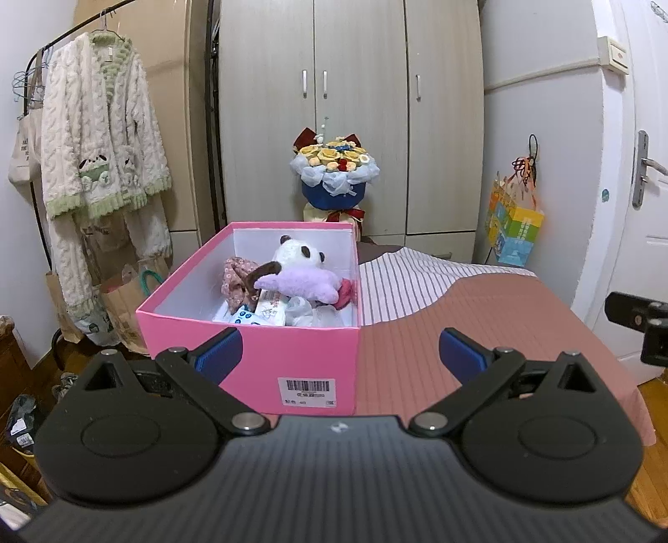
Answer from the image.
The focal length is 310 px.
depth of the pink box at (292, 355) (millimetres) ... 241
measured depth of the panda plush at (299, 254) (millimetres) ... 441
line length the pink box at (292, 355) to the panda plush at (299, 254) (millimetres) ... 217
